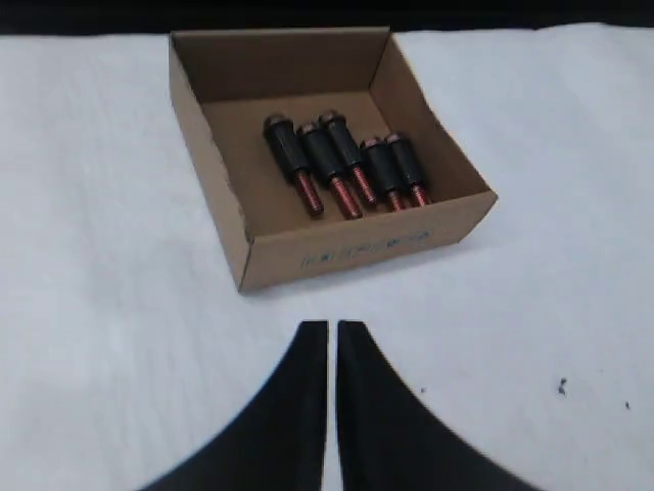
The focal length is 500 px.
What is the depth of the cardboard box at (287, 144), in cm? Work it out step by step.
Actual size ~ 16.8 cm
Edge pixels: (196, 167), (430, 109)
Apparent size = sqrt((430 - 196)**2 + (167 - 109)**2) = 241 px
Depth = focal length * actual size / apparent size = 500 * 16.8 / 241 = 34.9 cm
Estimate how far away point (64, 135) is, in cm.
34.2
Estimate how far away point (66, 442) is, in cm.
24.7
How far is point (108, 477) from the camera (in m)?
0.243
